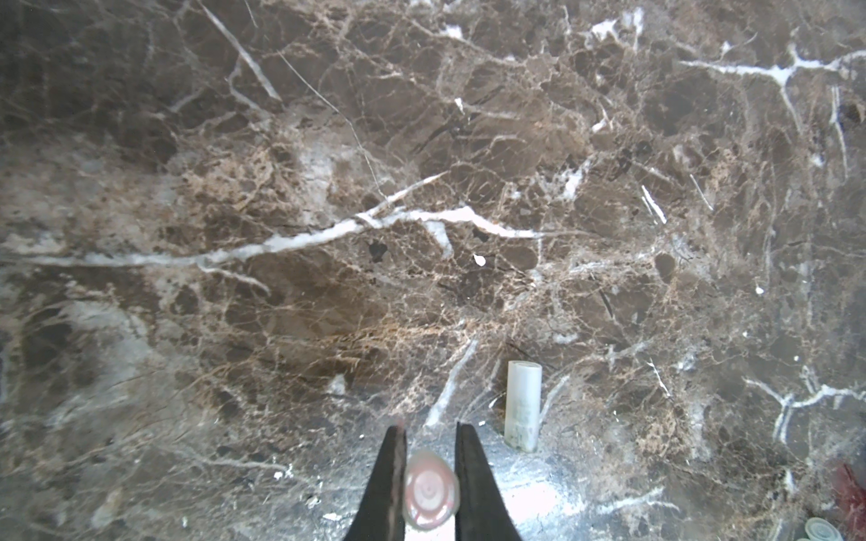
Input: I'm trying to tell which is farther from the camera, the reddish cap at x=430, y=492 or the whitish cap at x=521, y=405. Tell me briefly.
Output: The whitish cap, by depth.
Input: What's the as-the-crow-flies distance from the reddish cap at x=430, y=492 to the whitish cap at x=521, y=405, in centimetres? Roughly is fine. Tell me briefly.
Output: approx 9cm
